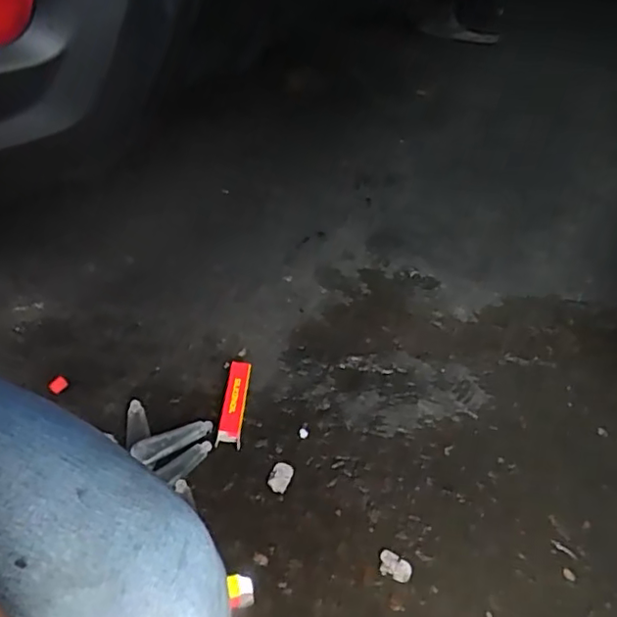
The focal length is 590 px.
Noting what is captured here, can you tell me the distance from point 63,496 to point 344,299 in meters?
0.691

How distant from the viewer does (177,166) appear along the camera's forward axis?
114.3 cm

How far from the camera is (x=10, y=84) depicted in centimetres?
38.6

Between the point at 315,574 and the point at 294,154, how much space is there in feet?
2.948

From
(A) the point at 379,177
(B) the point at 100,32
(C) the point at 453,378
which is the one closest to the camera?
(B) the point at 100,32

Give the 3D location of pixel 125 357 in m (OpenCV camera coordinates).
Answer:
(-0.246, 0.067, 0.801)

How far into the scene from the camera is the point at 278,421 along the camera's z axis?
72.7 centimetres

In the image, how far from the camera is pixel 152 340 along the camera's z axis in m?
0.816

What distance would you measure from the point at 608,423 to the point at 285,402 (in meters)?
0.423

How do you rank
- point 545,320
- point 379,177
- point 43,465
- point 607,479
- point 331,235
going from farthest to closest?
1. point 379,177
2. point 331,235
3. point 545,320
4. point 607,479
5. point 43,465

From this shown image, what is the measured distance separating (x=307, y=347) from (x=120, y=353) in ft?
0.830

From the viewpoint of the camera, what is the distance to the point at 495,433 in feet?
2.458

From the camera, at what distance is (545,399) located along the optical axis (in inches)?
31.55

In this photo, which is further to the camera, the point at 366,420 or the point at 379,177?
the point at 379,177

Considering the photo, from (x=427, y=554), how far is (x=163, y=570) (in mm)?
453

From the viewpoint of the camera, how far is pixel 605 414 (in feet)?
2.581

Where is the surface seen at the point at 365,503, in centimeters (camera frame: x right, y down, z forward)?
(6.4, 21.7, 66.1)

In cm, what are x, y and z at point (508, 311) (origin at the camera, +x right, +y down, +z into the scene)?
(31.4, 0.5, 93.3)

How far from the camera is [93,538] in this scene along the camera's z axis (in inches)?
9.27

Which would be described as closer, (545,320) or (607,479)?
(607,479)

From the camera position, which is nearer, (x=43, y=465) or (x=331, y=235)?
(x=43, y=465)

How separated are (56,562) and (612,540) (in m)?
0.627

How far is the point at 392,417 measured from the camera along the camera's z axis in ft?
2.464
